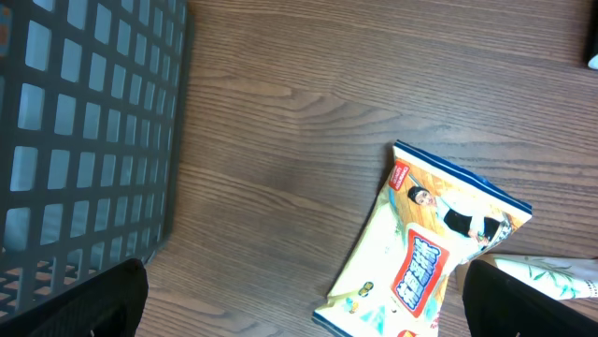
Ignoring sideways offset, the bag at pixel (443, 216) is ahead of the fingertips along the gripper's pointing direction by 164 millimetres.
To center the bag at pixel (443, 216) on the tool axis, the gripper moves 135 millimetres right and 92 millimetres down.
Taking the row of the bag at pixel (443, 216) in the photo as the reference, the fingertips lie below it.
